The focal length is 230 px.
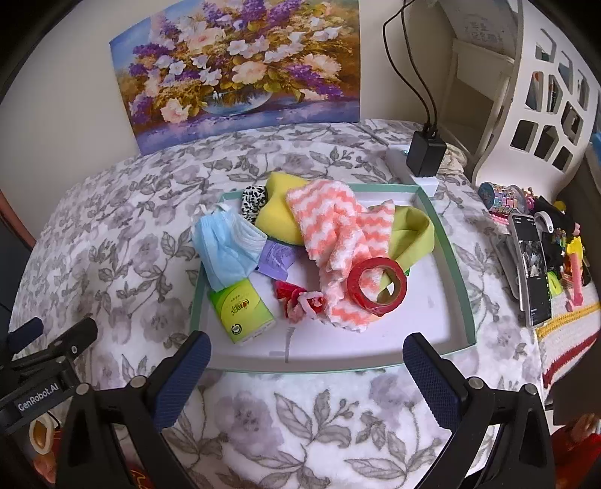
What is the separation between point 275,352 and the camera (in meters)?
0.22

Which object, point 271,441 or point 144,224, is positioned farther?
point 144,224

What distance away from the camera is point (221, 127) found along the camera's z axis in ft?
1.52

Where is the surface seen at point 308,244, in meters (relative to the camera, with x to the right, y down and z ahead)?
(0.004, -0.019, 0.218)

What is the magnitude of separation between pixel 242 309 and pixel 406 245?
0.18 meters

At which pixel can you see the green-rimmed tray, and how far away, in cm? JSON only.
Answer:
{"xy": [442, 245], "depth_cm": 25.6}

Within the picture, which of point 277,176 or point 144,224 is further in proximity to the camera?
point 144,224

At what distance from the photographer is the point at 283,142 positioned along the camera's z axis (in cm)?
41.0

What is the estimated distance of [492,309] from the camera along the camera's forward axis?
8.79 inches

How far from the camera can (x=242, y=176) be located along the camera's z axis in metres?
0.37

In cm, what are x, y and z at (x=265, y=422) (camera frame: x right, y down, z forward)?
(-3.8, 15.2, 18.3)

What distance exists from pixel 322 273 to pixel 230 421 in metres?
0.18

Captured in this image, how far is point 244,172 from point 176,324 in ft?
0.91

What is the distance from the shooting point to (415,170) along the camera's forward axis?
1.009 feet

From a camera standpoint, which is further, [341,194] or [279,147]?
[279,147]

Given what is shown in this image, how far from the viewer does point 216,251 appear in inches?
8.76

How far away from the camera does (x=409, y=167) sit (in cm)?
32.0

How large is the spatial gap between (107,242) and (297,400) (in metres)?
0.43

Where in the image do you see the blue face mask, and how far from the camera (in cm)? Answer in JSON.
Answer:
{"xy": [225, 248], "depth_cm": 22.6}
